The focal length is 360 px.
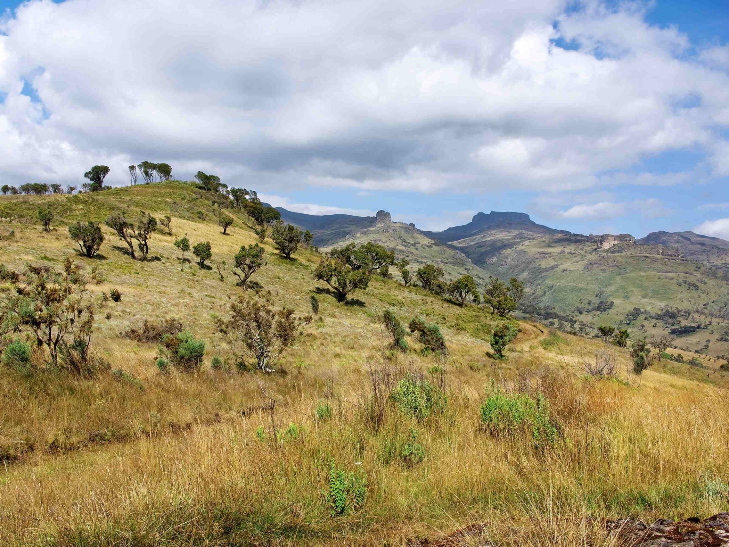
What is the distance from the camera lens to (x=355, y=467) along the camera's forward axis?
367cm

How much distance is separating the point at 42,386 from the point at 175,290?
3215 cm

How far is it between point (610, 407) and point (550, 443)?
1.87 metres

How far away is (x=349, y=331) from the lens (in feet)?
111

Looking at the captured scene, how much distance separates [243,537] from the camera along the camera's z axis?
264cm

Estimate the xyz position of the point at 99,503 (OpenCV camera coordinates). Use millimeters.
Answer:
(-2077, 1802, 2735)

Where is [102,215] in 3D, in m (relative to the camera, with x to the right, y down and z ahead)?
(-45.99, -10.14, 61.56)

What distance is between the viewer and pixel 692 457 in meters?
3.92

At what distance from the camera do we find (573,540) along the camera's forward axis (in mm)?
2326

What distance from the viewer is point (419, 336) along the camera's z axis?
3262 cm

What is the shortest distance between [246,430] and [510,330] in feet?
118

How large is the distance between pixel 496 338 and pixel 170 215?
69.0 m

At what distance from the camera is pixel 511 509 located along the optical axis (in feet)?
10.0

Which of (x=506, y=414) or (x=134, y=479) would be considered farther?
(x=506, y=414)

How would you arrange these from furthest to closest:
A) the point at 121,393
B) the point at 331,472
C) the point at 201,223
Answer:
the point at 201,223
the point at 121,393
the point at 331,472

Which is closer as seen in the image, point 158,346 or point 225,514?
point 225,514

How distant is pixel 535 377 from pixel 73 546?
6.96 m

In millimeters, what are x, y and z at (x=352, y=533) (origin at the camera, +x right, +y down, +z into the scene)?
(-100, 2104, 2933)

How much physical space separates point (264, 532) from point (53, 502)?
73.7 inches

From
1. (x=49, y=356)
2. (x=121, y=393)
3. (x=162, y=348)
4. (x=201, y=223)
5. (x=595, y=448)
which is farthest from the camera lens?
(x=201, y=223)

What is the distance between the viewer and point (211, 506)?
2.80 metres

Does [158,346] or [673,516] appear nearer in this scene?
[673,516]

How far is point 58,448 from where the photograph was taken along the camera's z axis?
481 centimetres
